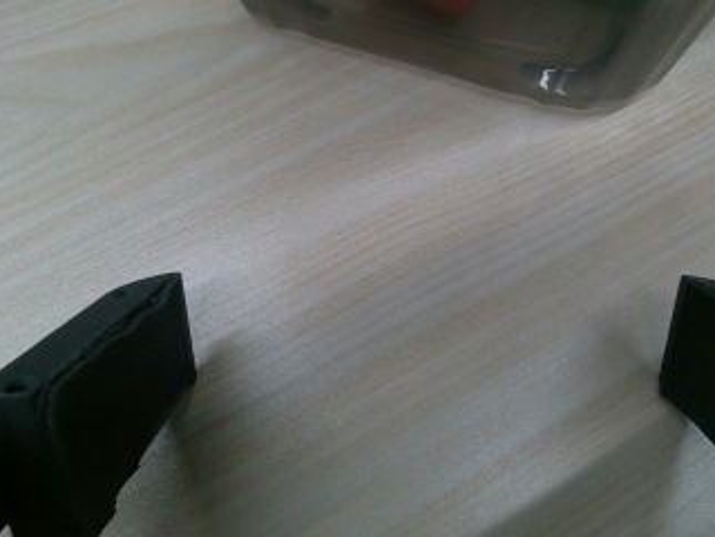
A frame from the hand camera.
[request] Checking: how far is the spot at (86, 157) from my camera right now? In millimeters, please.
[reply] 130 millimeters.
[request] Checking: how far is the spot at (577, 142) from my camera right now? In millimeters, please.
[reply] 125 millimeters.
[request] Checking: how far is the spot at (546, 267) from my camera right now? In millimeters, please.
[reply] 111 millimeters.
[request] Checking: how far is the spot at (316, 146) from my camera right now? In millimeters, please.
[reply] 128 millimeters.
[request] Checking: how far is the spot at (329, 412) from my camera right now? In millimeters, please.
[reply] 101 millimeters.
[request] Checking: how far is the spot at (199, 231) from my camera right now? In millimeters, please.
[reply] 120 millimeters.
